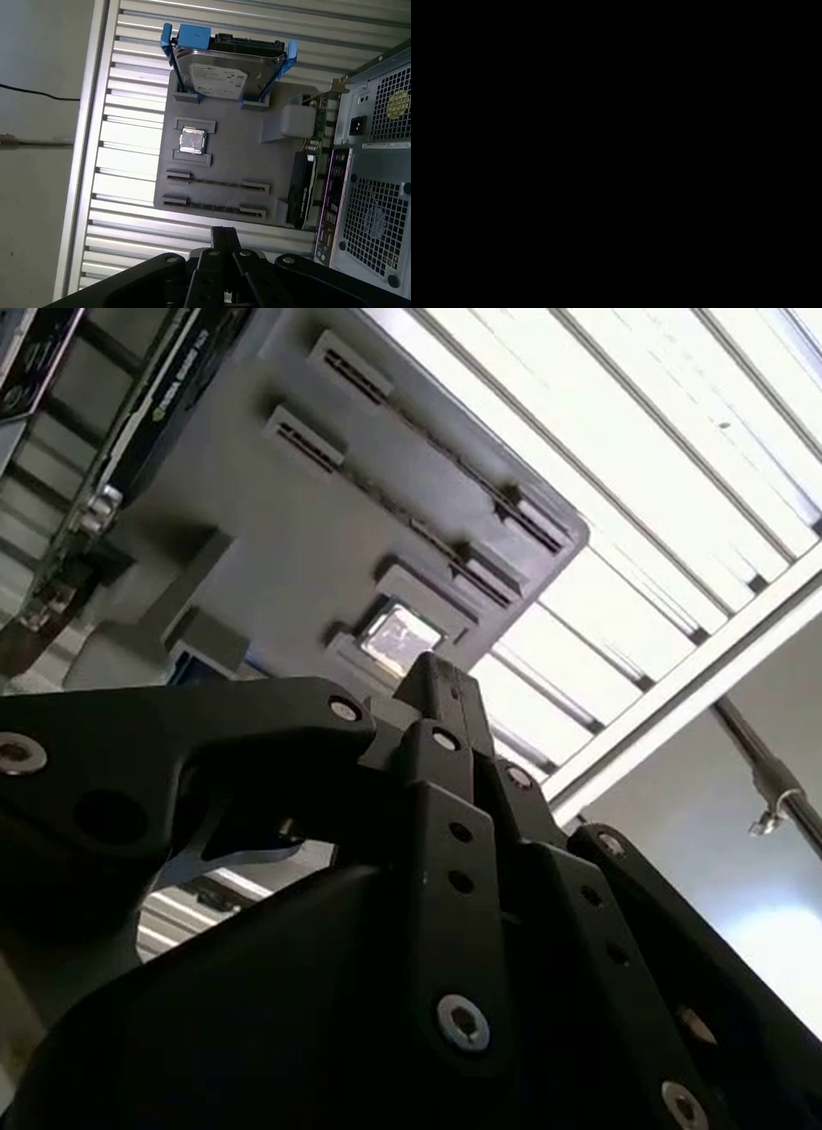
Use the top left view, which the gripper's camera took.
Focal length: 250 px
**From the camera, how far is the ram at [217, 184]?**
0.363 m

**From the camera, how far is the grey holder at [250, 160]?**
0.365 m

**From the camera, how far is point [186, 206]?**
0.355 m

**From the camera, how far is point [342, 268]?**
0.294 m

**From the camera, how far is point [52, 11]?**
1.201 m

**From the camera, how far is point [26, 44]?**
1.201 m

